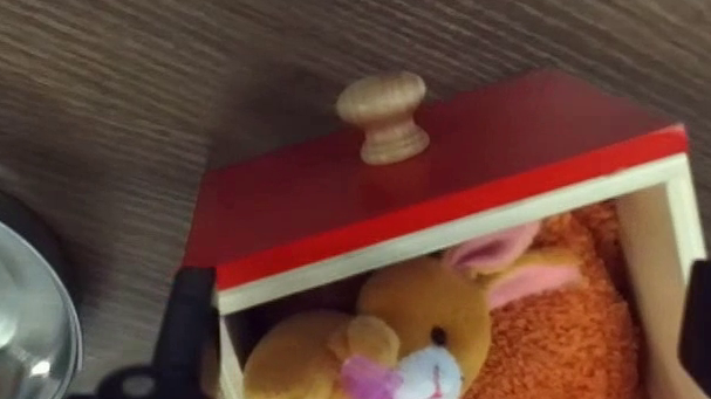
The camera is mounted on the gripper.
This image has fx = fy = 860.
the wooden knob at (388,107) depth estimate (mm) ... 217
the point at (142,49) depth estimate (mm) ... 260
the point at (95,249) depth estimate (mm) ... 284
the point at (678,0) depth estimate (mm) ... 271
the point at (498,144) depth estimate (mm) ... 203
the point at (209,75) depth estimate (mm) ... 265
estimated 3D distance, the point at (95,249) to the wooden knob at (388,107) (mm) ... 123
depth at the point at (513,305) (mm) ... 211
